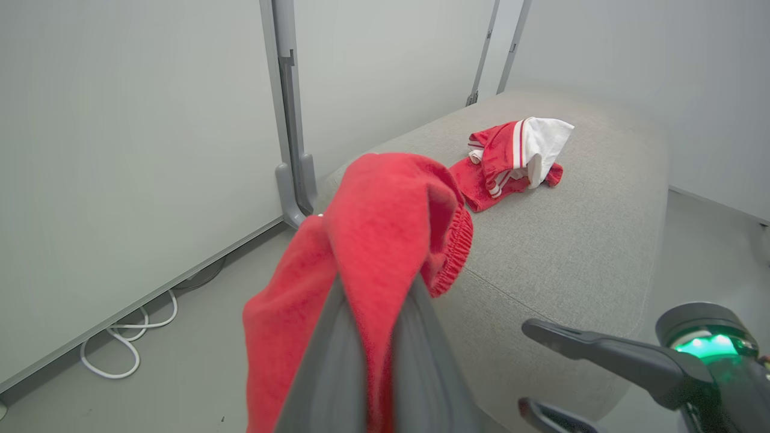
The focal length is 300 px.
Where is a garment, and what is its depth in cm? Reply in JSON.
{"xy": [514, 149], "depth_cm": 42.9}
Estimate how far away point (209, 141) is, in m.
0.58
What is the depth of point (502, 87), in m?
1.37
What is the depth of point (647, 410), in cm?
55.6
